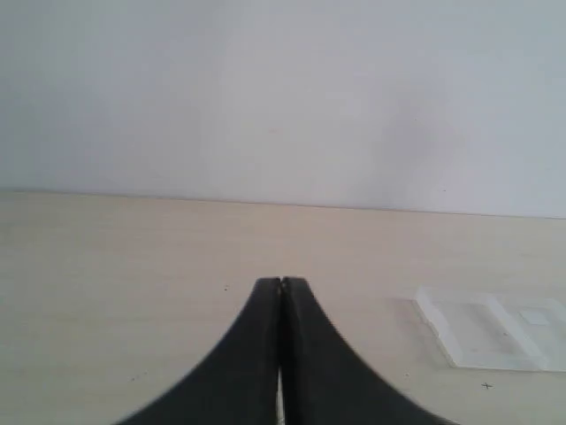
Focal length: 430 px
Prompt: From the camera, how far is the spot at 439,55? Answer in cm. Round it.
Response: The z-distance from the camera to the spot at 439,55 is 65 cm.

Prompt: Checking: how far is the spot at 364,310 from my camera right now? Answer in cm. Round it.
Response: The range from the camera to the spot at 364,310 is 48 cm.

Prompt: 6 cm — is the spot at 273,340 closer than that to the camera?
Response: no

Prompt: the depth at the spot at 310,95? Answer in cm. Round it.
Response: The spot at 310,95 lies at roughly 64 cm from the camera.

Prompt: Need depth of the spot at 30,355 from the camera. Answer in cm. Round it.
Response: The spot at 30,355 sits 37 cm from the camera.

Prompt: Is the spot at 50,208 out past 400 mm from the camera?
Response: yes

